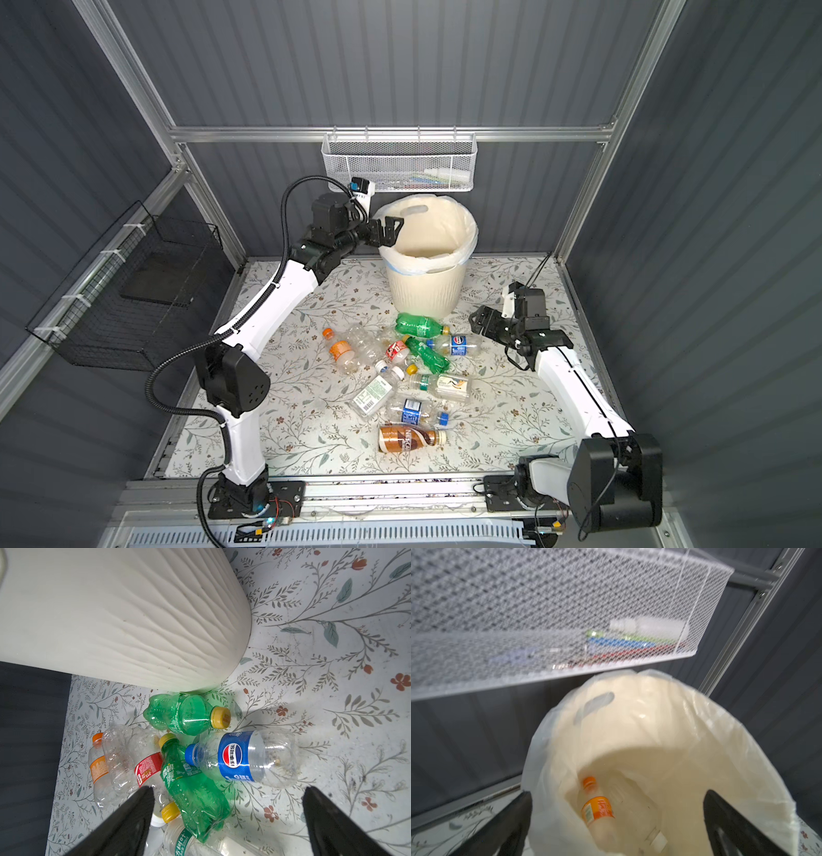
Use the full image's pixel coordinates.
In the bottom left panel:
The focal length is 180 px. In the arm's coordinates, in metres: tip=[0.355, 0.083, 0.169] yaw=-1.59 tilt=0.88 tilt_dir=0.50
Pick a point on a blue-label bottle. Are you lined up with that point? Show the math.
Blue-label bottle: pixel (247, 757)
Going straight down, the gripper lands at: (277, 772)
Offset right in the picture ≈ -0.031 m
Offset up in the picture ≈ 0.012 m
Picture right, in the arm's axes = (cos(yaw), sin(yaw)) = (cos(-1.59), sin(-1.59)) = (-0.019, -1.000)
Picture up, in the arm's axes = (-sin(yaw), cos(yaw)) = (1.000, -0.019)
Move = offset right * picture right + offset up * picture up = -0.031 * (-0.019, -1.000) + 0.012 * (1.000, -0.019) = (0.013, 0.031) m
Target = tip + move = (0.355, 0.083) + (0.013, 0.031) = (0.368, 0.114) m
Distance to move = sqrt(0.013^2 + 0.031^2) = 0.034 m
Lined up (within 0.02 m)? 0.034 >= 0.02, so no
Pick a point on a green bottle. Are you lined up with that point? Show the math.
Green bottle: pixel (188, 713)
Going straight down, the gripper lands at: (277, 772)
Offset right in the picture ≈ -0.127 m
Offset up in the picture ≈ 0.069 m
Picture right, in the arm's axes = (cos(yaw), sin(yaw)) = (cos(-1.59), sin(-1.59)) = (-0.019, -1.000)
Picture up, in the arm's axes = (-sin(yaw), cos(yaw)) = (1.000, -0.019)
Move = offset right * picture right + offset up * picture up = -0.127 * (-0.019, -1.000) + 0.069 * (1.000, -0.019) = (0.071, 0.126) m
Target = tip + move = (0.355, 0.083) + (0.071, 0.126) = (0.426, 0.209) m
Distance to move = sqrt(0.071^2 + 0.126^2) = 0.145 m
Lined up (within 0.02 m)? 0.145 >= 0.02, so no
